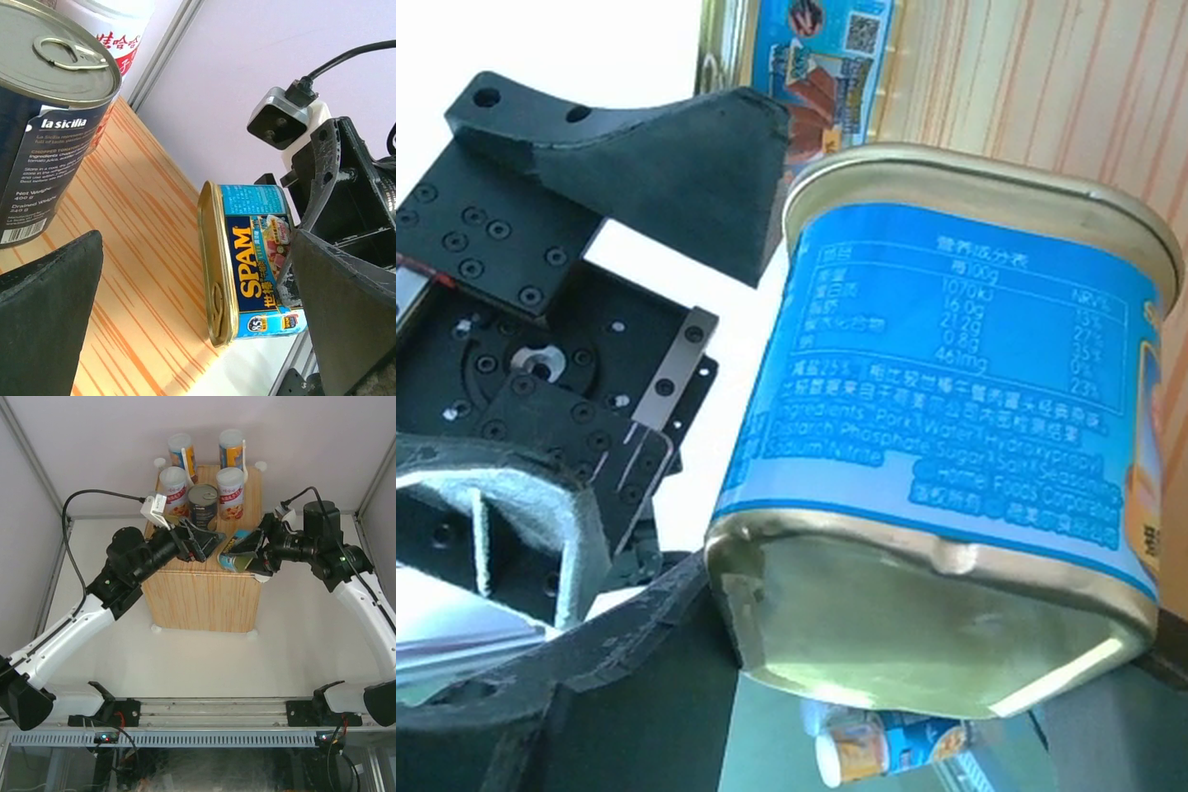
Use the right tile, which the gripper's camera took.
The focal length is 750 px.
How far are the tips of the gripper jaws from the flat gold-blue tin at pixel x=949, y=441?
6.3 cm
